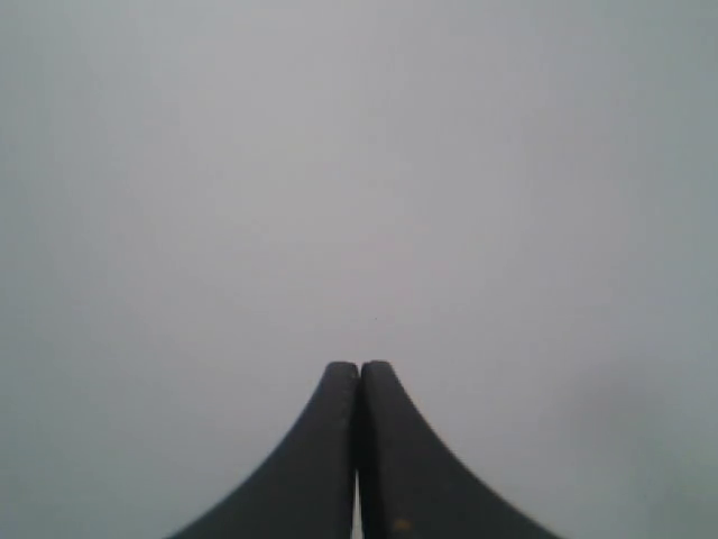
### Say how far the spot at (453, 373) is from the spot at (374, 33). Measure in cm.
28.6 centimetres.

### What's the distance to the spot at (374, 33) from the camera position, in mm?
454 millimetres.

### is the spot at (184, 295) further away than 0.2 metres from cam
Yep.

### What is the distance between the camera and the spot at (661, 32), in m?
0.463 metres.

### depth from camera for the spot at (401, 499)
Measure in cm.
6.9 centimetres.

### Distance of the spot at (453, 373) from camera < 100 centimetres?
Yep.

